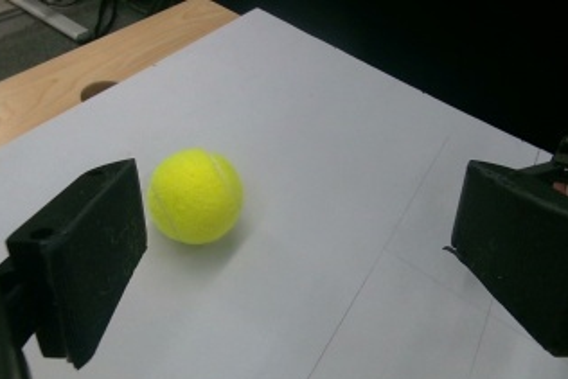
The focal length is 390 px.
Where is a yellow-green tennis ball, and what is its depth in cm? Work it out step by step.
Location: (195, 189)
Endpoints: (195, 149), (195, 243)
Apparent span = 243 - 149 = 94 px
True span ≈ 6.3 cm
Distance from the camera = focal length · true span / apparent span = 390 · 6.3 / 94 = 26.1 cm
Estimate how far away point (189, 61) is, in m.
0.431
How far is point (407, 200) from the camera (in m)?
0.361
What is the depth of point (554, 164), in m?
0.278
